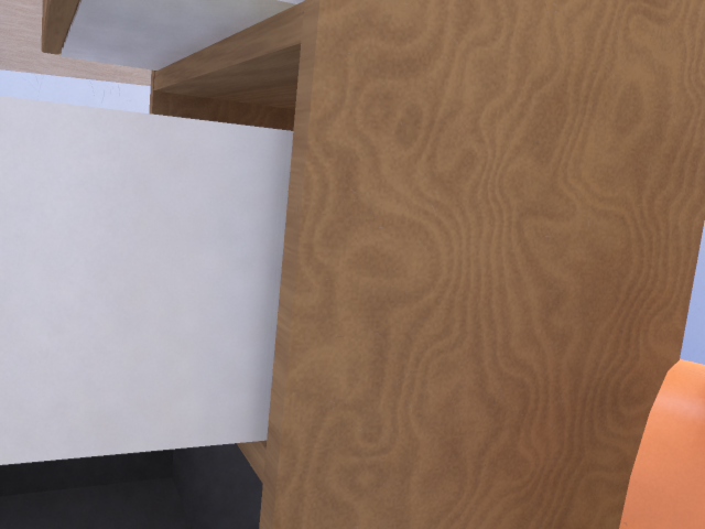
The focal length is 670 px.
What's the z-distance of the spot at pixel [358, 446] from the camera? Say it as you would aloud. twenty-five centimetres
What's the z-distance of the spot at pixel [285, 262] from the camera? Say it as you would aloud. twenty-four centimetres
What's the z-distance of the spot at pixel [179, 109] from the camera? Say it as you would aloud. fifty-one centimetres
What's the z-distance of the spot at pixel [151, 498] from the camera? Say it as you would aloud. fifty-one centimetres
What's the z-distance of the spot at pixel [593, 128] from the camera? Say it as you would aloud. twenty-seven centimetres
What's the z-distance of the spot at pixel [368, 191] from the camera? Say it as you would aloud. twenty-three centimetres
